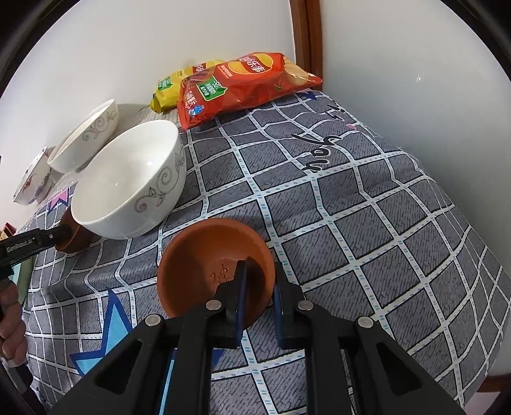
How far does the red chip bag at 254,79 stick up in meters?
about 0.066 metres
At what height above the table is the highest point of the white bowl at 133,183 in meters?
about 0.056 metres
